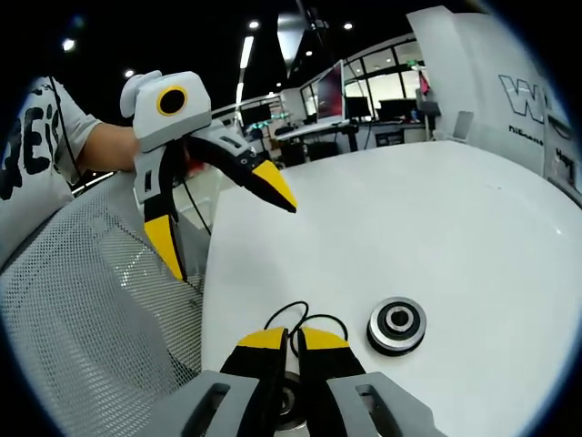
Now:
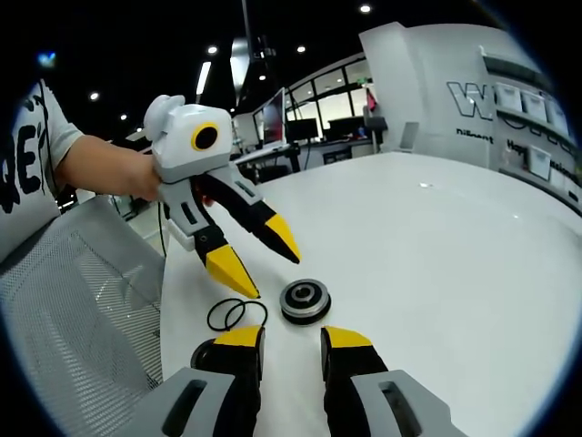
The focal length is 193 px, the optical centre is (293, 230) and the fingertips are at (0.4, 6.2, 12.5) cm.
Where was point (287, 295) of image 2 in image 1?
[380, 319]
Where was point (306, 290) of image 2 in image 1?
[404, 315]
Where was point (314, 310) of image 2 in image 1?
[411, 343]
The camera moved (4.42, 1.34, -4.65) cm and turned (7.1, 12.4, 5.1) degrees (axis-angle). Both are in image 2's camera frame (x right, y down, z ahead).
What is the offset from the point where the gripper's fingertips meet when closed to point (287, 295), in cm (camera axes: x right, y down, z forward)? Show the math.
Same point in image 1: (380, 319)
Lens distortion: too large to triangulate
Estimated depth ≈ 15.9 cm
Right of the camera ≈ -0.5 cm
Down from the camera ≈ 5.6 cm
Offset = (right, down, depth) - fingertips = (-0.5, 5.6, 15.9) - (0.4, 6.2, 12.5) = (-0.9, -0.6, 3.4) cm
Is that point where the fingertips would close? no
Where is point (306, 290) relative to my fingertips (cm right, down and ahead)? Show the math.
Same point in image 1: (404, 315)
Lens distortion: too large to triangulate
Estimated depth ≈ 15.8 cm
Right of the camera ≈ 1.2 cm
Down from the camera ≈ 5.1 cm
Offset = (right, down, depth) - fingertips = (1.2, 5.1, 15.8) - (0.4, 6.2, 12.5) = (0.8, -1.1, 3.3) cm
Is that point where the fingertips would close? no
